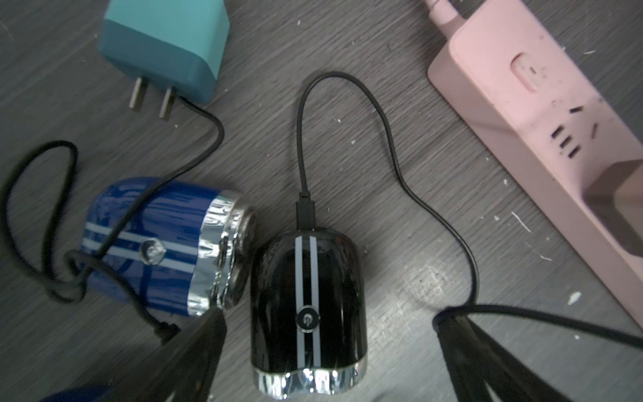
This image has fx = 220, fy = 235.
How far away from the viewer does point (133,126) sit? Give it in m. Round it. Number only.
0.12

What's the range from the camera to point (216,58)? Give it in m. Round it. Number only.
0.11

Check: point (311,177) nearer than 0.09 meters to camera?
nope

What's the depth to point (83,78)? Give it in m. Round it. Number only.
0.12

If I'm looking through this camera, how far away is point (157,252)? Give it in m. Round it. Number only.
0.09

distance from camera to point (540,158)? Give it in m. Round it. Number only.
0.11

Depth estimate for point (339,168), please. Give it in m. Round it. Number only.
0.13

